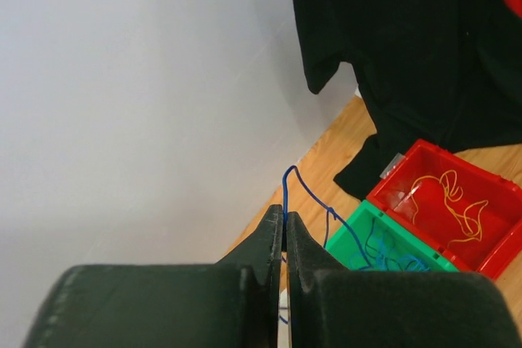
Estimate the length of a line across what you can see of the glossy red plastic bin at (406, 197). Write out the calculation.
True size ≈ 11.9 cm
Opposite edges: (429, 246), (486, 171)
Apparent size = √((486 − 429)² + (246 − 171)²) = 94 px
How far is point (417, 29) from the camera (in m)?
0.393
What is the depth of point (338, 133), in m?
0.641
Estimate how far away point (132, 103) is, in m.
0.415
